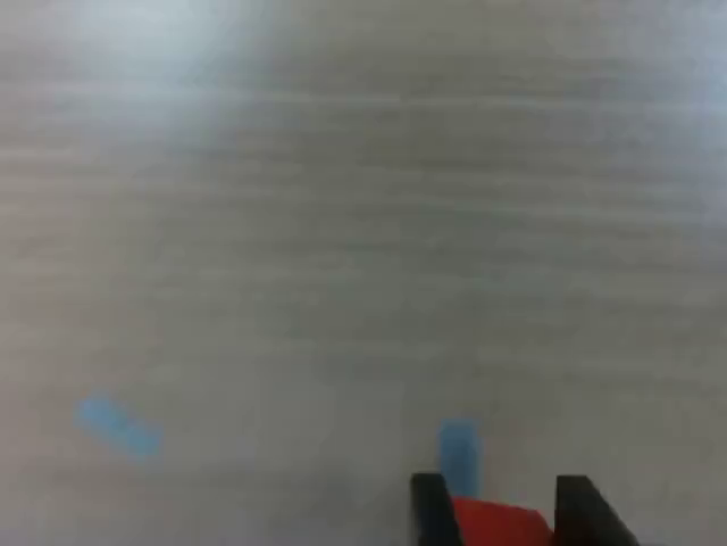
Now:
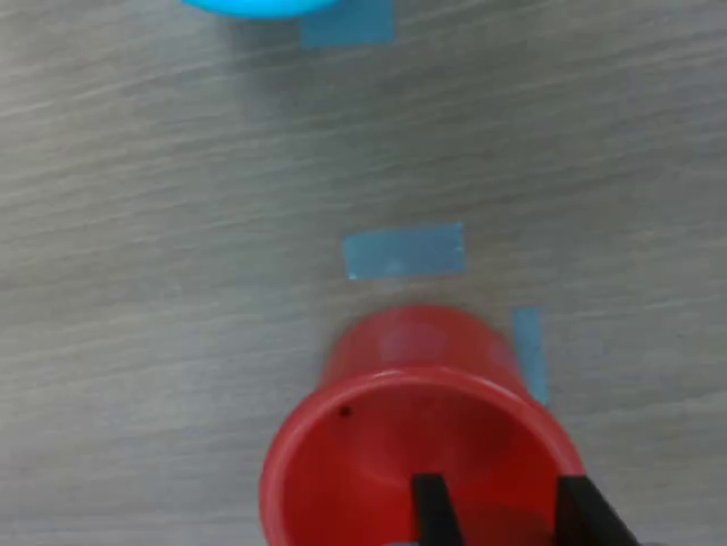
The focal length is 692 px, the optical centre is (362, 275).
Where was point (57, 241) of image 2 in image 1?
out of view
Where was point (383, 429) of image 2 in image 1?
out of view
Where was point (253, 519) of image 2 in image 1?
out of view
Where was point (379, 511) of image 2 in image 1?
out of view
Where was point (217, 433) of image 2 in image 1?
out of view
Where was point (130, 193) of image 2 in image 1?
out of view
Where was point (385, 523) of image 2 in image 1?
out of view
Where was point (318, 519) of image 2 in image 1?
out of view
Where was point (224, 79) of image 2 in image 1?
out of view
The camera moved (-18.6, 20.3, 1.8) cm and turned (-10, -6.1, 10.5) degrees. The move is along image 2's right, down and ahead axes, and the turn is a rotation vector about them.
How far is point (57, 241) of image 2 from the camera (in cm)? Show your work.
In image 1: out of view, so can't triangulate
Depth by eye ≈ 26.5 cm
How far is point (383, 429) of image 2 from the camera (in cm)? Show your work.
In image 1: out of view, so can't triangulate
Depth by eye ≈ 26.8 cm
